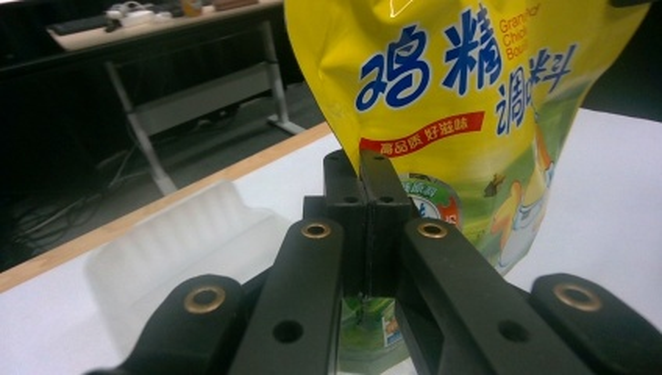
(1) Could you estimate how far the point at <289, 75> is from the camera?
Solution: About 207.4 centimeters.
(2) Is the point at <364, 207> nearer to the camera than the point at <545, 77>, or the other way round?
Solution: The point at <364, 207>.
(3) what depth is the point at <208, 188> at
Solution: About 28.7 centimeters.
(4) Does the point at <389, 294> sit beyond the 16 centimeters mark from the camera? True or false?
Solution: False.
(5) From the viewpoint of this shot, is the point at <633, 199> under 16 centimeters away? True or false?
Solution: False.
(6) What's the depth of the point at <80, 249> in this frame?
Solution: About 40.1 centimeters.
(7) Distance between the point at <633, 199> and the point at <208, 188> please
Solution: About 43.7 centimeters.
(8) What's the 3D distance the point at <389, 294> to the point at <364, 207>?
Solution: About 2.4 centimeters.
